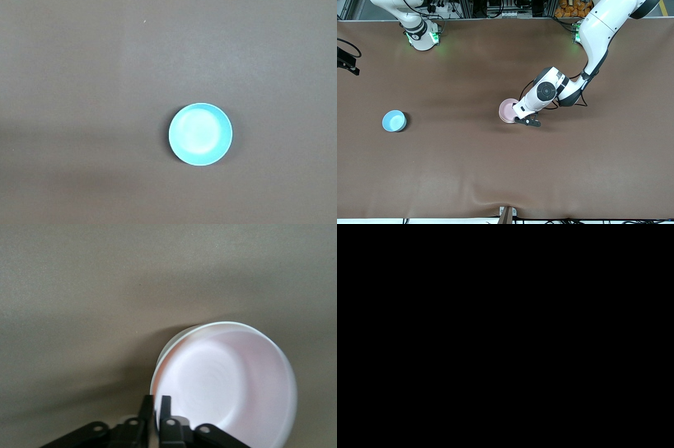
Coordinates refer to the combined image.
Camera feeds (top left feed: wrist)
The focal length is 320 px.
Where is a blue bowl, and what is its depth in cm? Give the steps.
Pixel: (202, 136)
Opposite edges: (168, 134), (232, 134)
Apparent span = 232 - 168 = 64 px
Physical span ≈ 12.3 cm
Distance = focal length · physical span / apparent span = 320 · 12.3 / 64 = 61.5 cm
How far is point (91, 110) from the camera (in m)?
0.640
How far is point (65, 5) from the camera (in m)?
0.615
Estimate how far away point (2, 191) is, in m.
0.667
